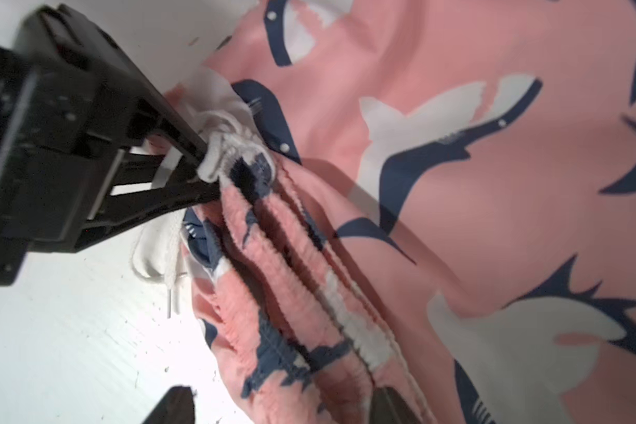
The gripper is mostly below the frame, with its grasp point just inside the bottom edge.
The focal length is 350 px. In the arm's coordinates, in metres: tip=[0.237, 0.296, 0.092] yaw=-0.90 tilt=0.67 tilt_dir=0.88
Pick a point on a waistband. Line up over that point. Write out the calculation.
Waistband: pixel (292, 284)
Where the gripper would land: (299, 361)
Offset right in the picture ≈ -0.003 m
Offset up in the picture ≈ 0.029 m
Picture right, in the arm's axes = (cos(yaw), sin(yaw)) = (cos(-0.90), sin(-0.90)) = (0.622, -0.783)
Picture up, in the arm's axes = (-sin(yaw), cos(yaw)) = (0.783, 0.622)
Move = offset right * picture right + offset up * picture up = -0.003 * (0.622, -0.783) + 0.029 * (0.783, 0.622) = (0.021, 0.020) m
New position = tip + move = (0.237, 0.296) + (0.021, 0.020) = (0.258, 0.316) m
Length of the move = sqrt(0.021^2 + 0.020^2) = 0.029 m
Lined up before moving (within 0.02 m)? 0.029 >= 0.02, so no
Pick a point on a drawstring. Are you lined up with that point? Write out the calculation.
Drawstring: pixel (157, 247)
Where the gripper would land: (299, 361)
Offset right in the picture ≈ -0.084 m
Offset up in the picture ≈ 0.046 m
Picture right, in the arm's axes = (cos(yaw), sin(yaw)) = (cos(-0.90), sin(-0.90)) = (0.622, -0.783)
Picture up, in the arm's axes = (-sin(yaw), cos(yaw)) = (0.783, 0.622)
Move = offset right * picture right + offset up * picture up = -0.084 * (0.622, -0.783) + 0.046 * (0.783, 0.622) = (-0.016, 0.094) m
New position = tip + move = (0.237, 0.296) + (-0.016, 0.094) = (0.221, 0.390) m
Length of the move = sqrt((-0.016)^2 + 0.094^2) = 0.095 m
Lined up (within 0.02 m)? 0.095 >= 0.02, so no
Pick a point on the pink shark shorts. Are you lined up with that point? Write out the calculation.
Pink shark shorts: pixel (535, 154)
Where the gripper would land: (299, 361)
Offset right in the picture ≈ 0.106 m
Offset up in the picture ≈ 0.083 m
Picture right, in the arm's axes = (cos(yaw), sin(yaw)) = (cos(-0.90), sin(-0.90)) = (0.622, -0.783)
Picture up, in the arm's axes = (-sin(yaw), cos(yaw)) = (0.783, 0.622)
Move = offset right * picture right + offset up * picture up = 0.106 * (0.622, -0.783) + 0.083 * (0.783, 0.622) = (0.131, -0.031) m
New position = tip + move = (0.237, 0.296) + (0.131, -0.031) = (0.368, 0.265) m
Length of the move = sqrt(0.131^2 + (-0.031)^2) = 0.135 m
Lined up (within 0.02 m)? 0.135 >= 0.02, so no
